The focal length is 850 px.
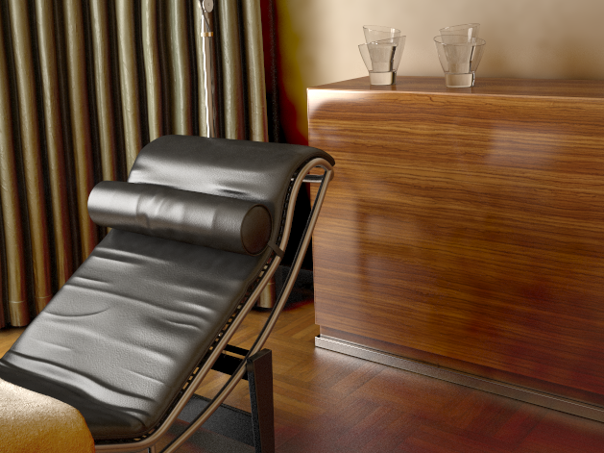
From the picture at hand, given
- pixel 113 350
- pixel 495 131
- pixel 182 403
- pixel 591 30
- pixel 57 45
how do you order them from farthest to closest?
pixel 57 45 > pixel 591 30 > pixel 495 131 > pixel 113 350 > pixel 182 403

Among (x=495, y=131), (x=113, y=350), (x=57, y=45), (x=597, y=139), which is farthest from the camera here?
(x=57, y=45)

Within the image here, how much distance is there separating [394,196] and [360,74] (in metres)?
0.66

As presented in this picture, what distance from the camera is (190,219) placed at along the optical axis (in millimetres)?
2127

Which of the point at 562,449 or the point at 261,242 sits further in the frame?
the point at 562,449

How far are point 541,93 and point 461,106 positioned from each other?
0.72 feet

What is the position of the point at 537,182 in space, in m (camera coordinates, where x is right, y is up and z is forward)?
(0.65, 0.13, 2.40)

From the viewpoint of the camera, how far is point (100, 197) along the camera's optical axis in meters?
2.32

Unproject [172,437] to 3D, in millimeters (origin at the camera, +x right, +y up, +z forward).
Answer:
(-364, -583, 2426)

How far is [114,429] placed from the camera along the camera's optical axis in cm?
178

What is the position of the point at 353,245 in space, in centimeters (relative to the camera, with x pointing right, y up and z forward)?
(17, -6, 280)

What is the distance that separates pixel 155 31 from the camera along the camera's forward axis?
3.03 metres

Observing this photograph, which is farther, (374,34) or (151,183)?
(374,34)

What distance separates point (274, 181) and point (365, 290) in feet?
2.52

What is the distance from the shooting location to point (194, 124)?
3195mm

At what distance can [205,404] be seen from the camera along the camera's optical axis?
7.42ft

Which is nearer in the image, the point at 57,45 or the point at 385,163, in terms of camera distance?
the point at 385,163

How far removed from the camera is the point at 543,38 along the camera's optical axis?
2.72 metres

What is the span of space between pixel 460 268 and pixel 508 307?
17cm

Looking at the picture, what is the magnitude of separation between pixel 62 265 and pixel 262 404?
4.52ft

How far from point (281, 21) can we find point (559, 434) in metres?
1.77

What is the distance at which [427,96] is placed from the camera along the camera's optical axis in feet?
8.25

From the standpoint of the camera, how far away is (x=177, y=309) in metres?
2.09
